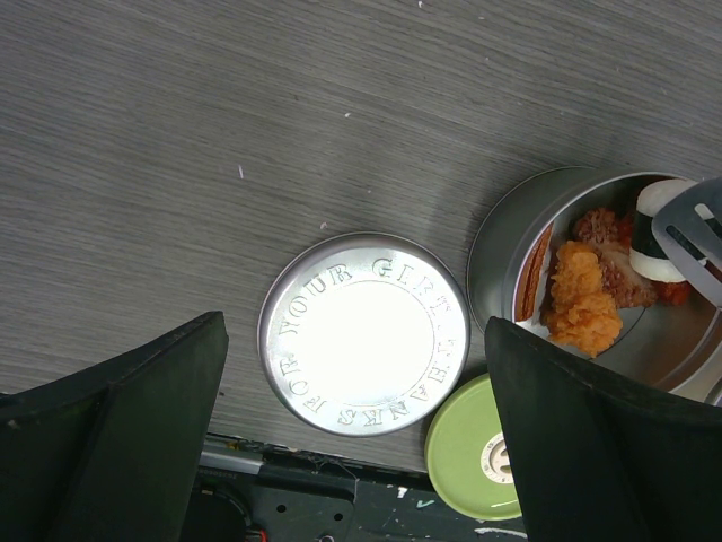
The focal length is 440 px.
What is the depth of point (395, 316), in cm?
26.9
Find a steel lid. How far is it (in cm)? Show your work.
Location: (364, 322)
Opposite edges: (258, 334), (468, 334)
Size in pixels = 468 - 258 = 210 px
Physical size: about 13.0 cm
Distance from the camera = focal length * physical size / size in pixels = 440 * 13.0 / 210 = 27.2 cm
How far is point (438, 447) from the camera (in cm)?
29.5
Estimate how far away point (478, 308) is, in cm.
28.0
